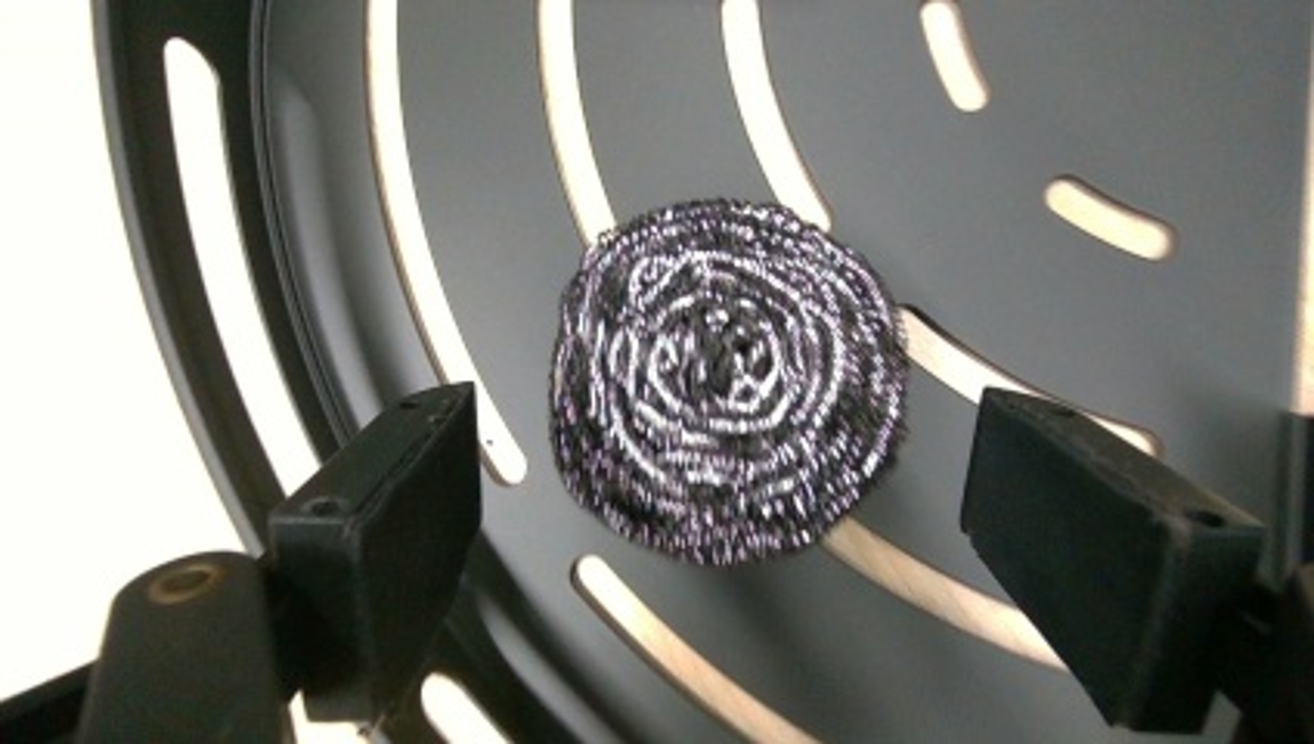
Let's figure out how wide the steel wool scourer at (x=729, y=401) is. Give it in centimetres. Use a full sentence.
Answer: To grasp the steel wool scourer at (x=729, y=401), the gripper must open about 5.5 cm.
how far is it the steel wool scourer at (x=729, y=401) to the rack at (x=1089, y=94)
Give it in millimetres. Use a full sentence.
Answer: The segment joining the steel wool scourer at (x=729, y=401) and the rack at (x=1089, y=94) has a length of 102 mm.
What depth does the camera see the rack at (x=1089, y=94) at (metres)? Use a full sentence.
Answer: From the lens, the rack at (x=1089, y=94) is about 0.133 m away.
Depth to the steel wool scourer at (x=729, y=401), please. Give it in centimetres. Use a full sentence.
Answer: The z-distance from the camera to the steel wool scourer at (x=729, y=401) is 9.9 cm.
